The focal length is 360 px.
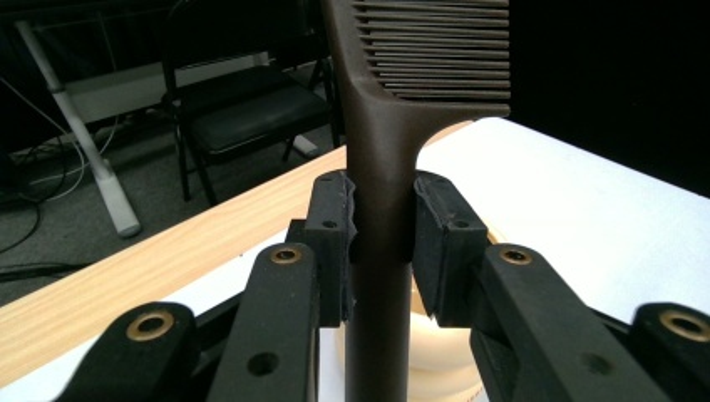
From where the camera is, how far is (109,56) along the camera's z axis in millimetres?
1495

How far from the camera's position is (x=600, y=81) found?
973mm

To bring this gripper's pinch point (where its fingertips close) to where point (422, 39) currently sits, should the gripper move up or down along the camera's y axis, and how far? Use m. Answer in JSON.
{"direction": "up", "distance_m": 0.050}

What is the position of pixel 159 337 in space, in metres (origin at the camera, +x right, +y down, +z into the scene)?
(-0.030, 0.021, 0.056)

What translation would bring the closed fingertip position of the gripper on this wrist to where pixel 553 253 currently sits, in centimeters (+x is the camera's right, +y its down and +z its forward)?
(16.6, 3.9, 20.7)

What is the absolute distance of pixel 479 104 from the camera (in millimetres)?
98

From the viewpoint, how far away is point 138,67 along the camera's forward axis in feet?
4.431

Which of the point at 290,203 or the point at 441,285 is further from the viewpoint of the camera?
the point at 290,203

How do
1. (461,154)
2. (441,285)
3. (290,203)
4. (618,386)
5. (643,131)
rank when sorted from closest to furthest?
(618,386) < (441,285) < (290,203) < (461,154) < (643,131)

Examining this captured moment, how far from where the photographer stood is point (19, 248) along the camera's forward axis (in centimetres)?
119.7

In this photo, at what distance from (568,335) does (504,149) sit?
435 mm

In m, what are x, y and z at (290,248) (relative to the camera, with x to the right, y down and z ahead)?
(-0.013, 0.010, 0.074)

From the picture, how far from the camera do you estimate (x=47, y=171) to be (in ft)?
4.963

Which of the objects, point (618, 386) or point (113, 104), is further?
point (113, 104)

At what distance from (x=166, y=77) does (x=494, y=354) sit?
0.902 metres

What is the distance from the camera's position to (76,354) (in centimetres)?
24.8

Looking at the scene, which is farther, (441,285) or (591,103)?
(591,103)

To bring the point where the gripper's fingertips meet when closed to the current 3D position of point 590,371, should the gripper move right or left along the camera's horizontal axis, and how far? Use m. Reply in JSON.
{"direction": "right", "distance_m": 0.021}

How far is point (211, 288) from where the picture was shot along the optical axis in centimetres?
29.1

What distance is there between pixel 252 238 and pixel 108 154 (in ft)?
5.348

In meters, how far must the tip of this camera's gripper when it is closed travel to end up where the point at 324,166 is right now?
0.351

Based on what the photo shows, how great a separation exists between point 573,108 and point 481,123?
2.436 feet

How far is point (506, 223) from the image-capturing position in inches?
13.76

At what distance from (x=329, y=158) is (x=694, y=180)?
97.2 centimetres

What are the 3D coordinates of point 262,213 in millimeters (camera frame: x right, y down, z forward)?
(-100, 13, 390)

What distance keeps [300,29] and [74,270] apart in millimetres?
1012

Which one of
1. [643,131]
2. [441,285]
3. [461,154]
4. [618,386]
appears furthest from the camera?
[643,131]
